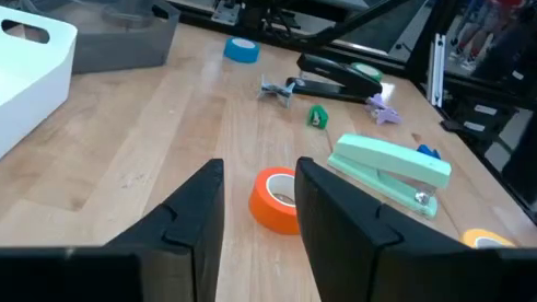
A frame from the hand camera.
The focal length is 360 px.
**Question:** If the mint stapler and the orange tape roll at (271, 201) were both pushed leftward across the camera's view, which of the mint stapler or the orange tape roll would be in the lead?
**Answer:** the orange tape roll

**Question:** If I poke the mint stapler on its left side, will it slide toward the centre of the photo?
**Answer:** no

